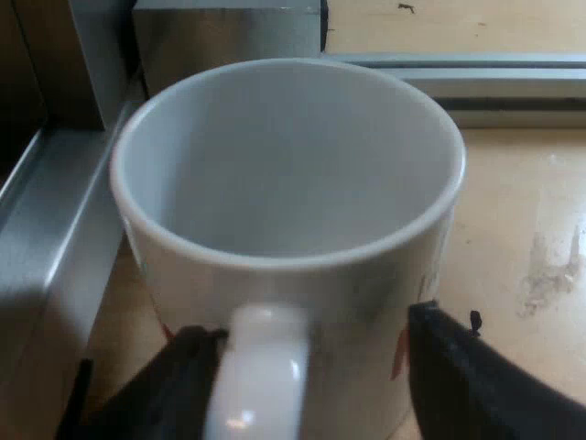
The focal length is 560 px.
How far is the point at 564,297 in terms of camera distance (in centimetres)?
22.3

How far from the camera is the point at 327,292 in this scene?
0.112 m

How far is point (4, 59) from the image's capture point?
0.197 meters

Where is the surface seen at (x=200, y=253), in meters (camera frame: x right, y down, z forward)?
(-0.020, 0.005, 0.109)

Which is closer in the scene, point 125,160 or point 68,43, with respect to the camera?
point 125,160

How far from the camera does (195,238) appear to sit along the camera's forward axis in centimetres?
17.1

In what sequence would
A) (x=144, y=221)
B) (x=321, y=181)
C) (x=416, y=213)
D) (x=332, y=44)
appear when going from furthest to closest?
(x=332, y=44), (x=321, y=181), (x=416, y=213), (x=144, y=221)

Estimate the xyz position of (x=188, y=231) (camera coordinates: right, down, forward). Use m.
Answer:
(-0.034, 0.000, 0.166)

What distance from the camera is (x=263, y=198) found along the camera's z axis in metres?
0.188

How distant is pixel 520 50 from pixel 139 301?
0.991 feet

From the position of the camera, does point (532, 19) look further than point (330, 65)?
Yes

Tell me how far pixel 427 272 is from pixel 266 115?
2.78 inches

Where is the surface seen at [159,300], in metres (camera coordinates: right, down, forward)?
(-0.033, 0.016, 0.130)

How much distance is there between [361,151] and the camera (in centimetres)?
16.9

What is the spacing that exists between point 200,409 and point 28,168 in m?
0.129

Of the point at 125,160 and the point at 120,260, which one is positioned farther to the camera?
the point at 120,260

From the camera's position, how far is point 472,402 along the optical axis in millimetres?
92

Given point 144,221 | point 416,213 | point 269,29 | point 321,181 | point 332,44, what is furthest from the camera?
point 332,44

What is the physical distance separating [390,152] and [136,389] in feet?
0.322

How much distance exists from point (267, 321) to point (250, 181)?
0.079 metres

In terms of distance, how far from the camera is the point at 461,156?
0.131 meters

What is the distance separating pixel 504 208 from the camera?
26.2 centimetres

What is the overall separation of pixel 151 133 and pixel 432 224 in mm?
74
